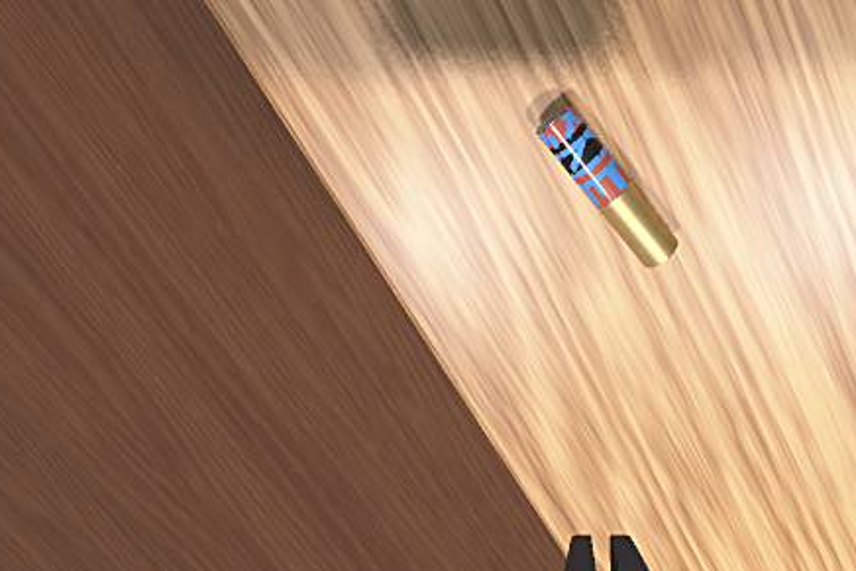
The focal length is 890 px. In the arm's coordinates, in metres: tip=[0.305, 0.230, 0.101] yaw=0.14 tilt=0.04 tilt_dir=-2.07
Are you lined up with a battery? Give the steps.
Battery: pixel (607, 185)
Where the gripper would land: (580, 250)
Offset right in the image ≈ 0.005 m
Offset up in the image ≈ 0.022 m
Image right, in the arm's axes = (cos(yaw), sin(yaw)) = (cos(0.14), sin(0.14)) = (0.990, 0.140)
Image up, in the arm's axes = (-sin(yaw), cos(yaw)) = (-0.140, 0.990)
Move = offset right × image right + offset up × image up = 0.005 × (0.990, 0.140) + 0.022 × (-0.140, 0.990) = (0.002, 0.022) m
Target = tip + move = (0.305, 0.230) + (0.002, 0.022) = (0.307, 0.252) m
Distance to move = √(0.002² + 0.022²) = 0.022 m
Lined up (within 0.02 m)? 0.022 ≥ 0.02, so no
